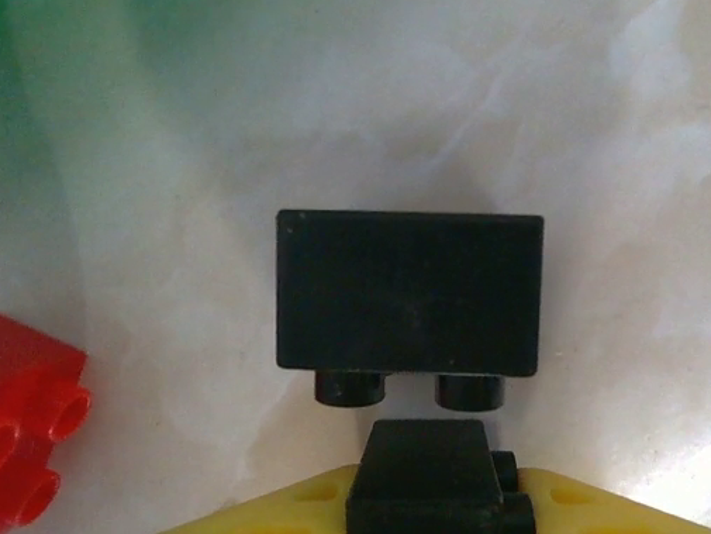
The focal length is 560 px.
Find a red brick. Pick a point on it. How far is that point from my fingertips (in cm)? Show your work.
Where the fingertips would meet: pixel (444, 495), depth ≈ 9.4 cm
Red brick: pixel (34, 423), depth ≈ 8.9 cm
Ahead = object depth − fingertip depth = 8.9 − 9.4 = -0.5 cm
Right of the fingertips ≈ -6.6 cm
Down from the fingertips ≈ -1.3 cm
Distance = √(ahead² + right² + down²) = √((-0.5)² + (-6.6)² + (-1.3)²) = 6.7 cm
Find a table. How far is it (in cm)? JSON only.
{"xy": [703, 162], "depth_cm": 9.4}
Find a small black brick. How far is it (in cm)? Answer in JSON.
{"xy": [421, 465], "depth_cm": 7.6}
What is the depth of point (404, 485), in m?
0.070
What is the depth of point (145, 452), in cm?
10.0
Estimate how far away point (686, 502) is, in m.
0.098
